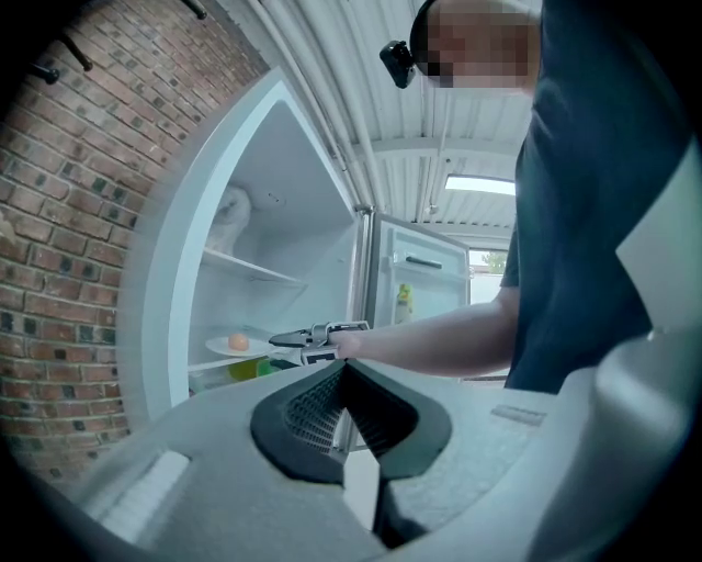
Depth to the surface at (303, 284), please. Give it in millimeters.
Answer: Approx. 552mm.
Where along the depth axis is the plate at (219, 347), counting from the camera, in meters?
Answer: Approx. 0.305m.
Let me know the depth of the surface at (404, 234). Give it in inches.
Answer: Approx. 21.5in.
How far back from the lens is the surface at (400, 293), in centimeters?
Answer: Approx. 45.3cm.
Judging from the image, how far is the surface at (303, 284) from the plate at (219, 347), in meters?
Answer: Approx. 0.314m.
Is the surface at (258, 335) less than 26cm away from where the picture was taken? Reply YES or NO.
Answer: NO.
